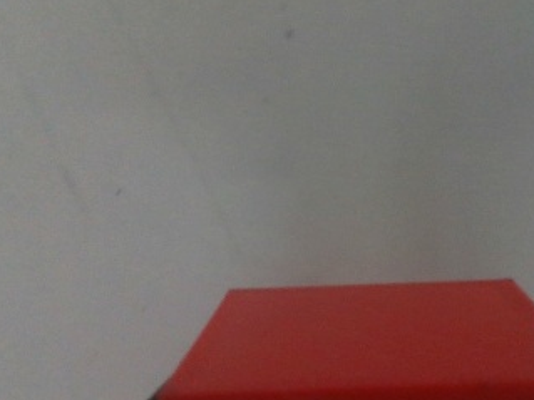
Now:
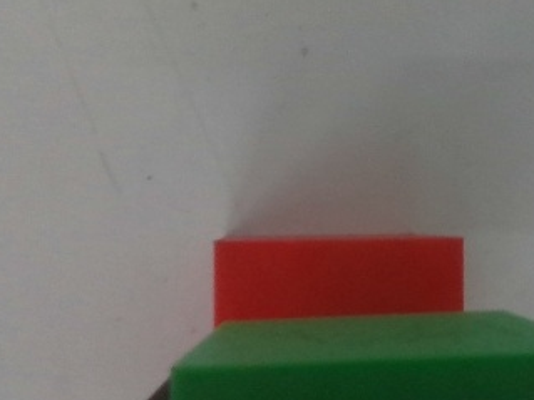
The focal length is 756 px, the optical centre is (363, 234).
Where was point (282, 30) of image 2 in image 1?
[260, 11]
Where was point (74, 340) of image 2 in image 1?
[49, 378]
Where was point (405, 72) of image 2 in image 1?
[406, 51]
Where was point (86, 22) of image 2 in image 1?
[33, 15]
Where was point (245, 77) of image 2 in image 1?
[221, 68]
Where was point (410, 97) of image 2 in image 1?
[414, 80]
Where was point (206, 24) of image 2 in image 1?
[172, 8]
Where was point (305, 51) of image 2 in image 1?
[288, 33]
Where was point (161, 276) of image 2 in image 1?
[141, 302]
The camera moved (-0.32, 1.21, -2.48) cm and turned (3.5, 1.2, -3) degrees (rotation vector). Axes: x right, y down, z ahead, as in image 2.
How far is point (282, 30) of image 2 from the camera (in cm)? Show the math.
Match in image 1: (260, 11)
Lens distortion: small
With the camera's turn undone = (260, 11) rotated by (-3.5, -1.2, 3) degrees = (256, 54)
Parallax in x = 256 - 282 = -26 px
Pixels from centre = 256 - 363 = -107 px
Depth = (focal length * move right - pixels from centre * move ahead) / parallax = (756 * (-0.32) - (-107) * (-2.48)) / (-26) = (-241.92 - 265.36) / (-26) = -507.28 / (-26) = 19.5 cm
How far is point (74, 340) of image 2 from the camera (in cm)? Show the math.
Match in image 1: (49, 378)
Lens distortion: small
With the camera's turn undone = (49, 378) rotated by (-3.5, -1.2, 3) degrees = (17, 410)
Parallax in y = 410 - 340 = 70 px
Pixels from centre = 410 - 234 = 176 px
Depth = (focal length * move down - pixels from centre * move ahead) / parallax = (756 * 1.21 - 176 * (-2.48)) / 70 = (914.76 - (-436.48)) / 70 = 1351.24 / 70 = 19.3 cm
